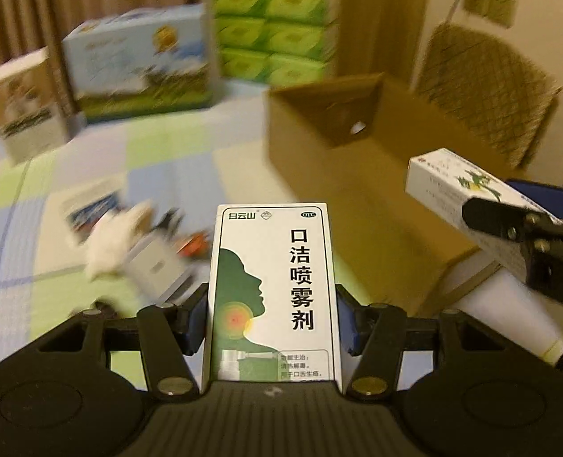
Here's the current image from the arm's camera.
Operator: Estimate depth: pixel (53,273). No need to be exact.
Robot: 36 centimeters
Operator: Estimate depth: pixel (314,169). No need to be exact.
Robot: 38 centimeters
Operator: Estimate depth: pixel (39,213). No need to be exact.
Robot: 43 centimeters
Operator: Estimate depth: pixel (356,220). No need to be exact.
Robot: 33 centimeters
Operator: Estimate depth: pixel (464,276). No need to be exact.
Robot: 28 centimeters
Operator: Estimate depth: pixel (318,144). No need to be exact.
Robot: 35 centimeters
